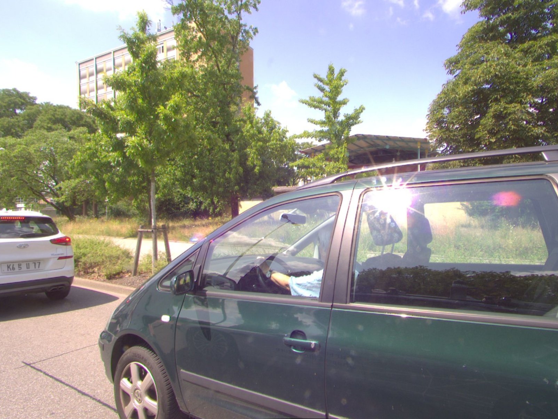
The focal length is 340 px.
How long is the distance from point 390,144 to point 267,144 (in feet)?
109

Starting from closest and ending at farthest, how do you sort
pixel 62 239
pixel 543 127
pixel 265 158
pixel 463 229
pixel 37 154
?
pixel 463 229 < pixel 62 239 < pixel 543 127 < pixel 265 158 < pixel 37 154

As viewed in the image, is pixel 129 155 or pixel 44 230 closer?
pixel 44 230

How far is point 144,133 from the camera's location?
8129 millimetres

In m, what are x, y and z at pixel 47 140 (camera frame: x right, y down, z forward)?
(-18.27, -5.24, 28.51)

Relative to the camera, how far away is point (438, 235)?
138cm

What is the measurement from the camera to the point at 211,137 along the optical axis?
8.91m

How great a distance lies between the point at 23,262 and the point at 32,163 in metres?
28.7

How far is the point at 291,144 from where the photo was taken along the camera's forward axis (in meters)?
17.7

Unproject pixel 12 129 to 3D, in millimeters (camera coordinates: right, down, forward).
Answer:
(-38247, -11068, 52262)

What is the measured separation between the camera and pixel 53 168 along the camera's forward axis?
93.8ft

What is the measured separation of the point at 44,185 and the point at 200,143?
2629 cm

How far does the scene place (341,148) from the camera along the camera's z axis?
16.5 m

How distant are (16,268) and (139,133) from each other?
351 centimetres

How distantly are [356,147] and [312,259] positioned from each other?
4714cm

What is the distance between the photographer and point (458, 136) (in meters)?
13.8

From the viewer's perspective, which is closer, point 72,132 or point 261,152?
point 261,152

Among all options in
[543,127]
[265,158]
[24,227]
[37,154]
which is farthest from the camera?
[37,154]

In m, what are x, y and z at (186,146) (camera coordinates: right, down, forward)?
(-2.31, -1.53, 8.81)

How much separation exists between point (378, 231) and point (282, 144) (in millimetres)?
16371

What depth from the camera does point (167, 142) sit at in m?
7.64

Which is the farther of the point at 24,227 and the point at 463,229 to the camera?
the point at 24,227

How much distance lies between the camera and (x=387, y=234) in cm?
163
